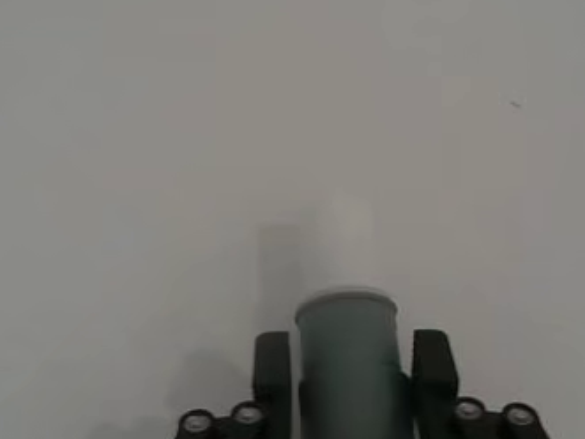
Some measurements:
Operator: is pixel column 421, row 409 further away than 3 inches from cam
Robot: Yes
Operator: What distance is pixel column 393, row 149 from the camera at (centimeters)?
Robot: 22 centimeters
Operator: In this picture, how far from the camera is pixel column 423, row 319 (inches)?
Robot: 7 inches
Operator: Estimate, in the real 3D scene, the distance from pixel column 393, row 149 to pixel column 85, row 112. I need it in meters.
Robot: 0.11 meters
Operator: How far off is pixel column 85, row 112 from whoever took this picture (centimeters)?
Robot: 24 centimeters
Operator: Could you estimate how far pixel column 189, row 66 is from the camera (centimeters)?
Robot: 25 centimeters
